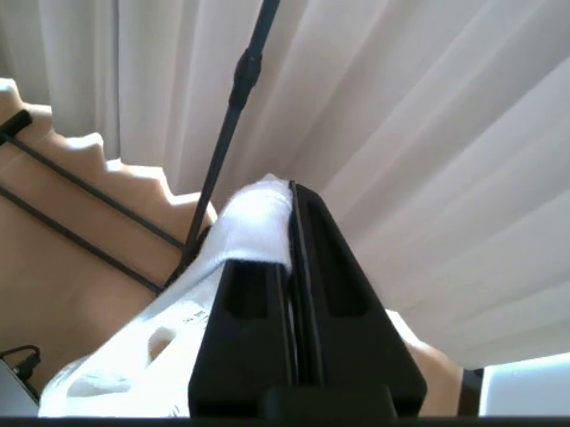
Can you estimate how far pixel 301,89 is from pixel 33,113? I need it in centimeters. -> 105.1 centimetres
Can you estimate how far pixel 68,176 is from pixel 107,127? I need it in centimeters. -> 22.9 centimetres
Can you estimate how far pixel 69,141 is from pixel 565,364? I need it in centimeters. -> 165.3 centimetres
